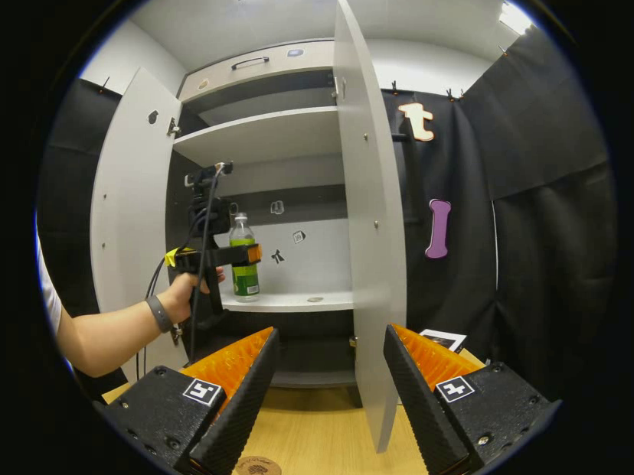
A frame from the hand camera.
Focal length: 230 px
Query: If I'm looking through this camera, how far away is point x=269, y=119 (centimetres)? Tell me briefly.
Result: 46.6 centimeters, roughly.
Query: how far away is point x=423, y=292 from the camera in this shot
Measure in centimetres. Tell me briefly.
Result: The depth is 88.8 centimeters.
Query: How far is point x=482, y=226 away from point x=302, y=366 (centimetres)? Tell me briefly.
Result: About 97.0 centimeters, straight-line.
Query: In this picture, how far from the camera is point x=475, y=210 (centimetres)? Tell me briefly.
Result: 85.6 centimeters, roughly.
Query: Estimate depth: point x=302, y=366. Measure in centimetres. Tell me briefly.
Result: Somewhere near 51.3 centimeters.
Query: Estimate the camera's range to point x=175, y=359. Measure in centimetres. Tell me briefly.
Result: Around 47.5 centimeters.
